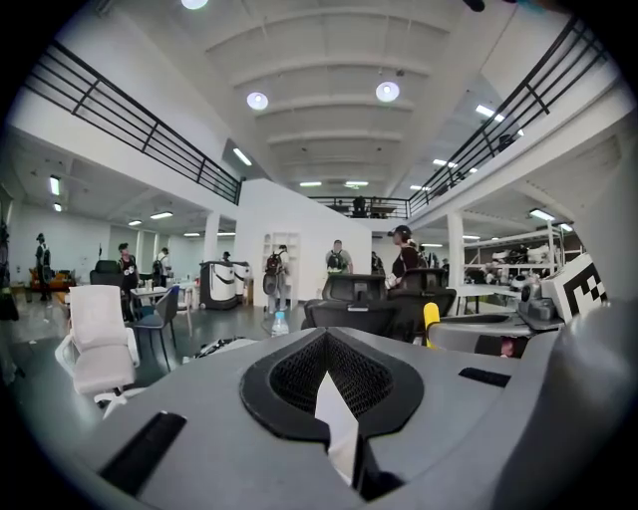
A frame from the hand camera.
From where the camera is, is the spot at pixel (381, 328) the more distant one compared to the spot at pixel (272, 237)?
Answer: nope
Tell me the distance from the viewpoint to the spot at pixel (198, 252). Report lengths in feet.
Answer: 13.8 feet
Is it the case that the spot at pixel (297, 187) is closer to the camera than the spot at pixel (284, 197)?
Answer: nope
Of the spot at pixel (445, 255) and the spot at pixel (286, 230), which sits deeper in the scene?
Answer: the spot at pixel (445, 255)
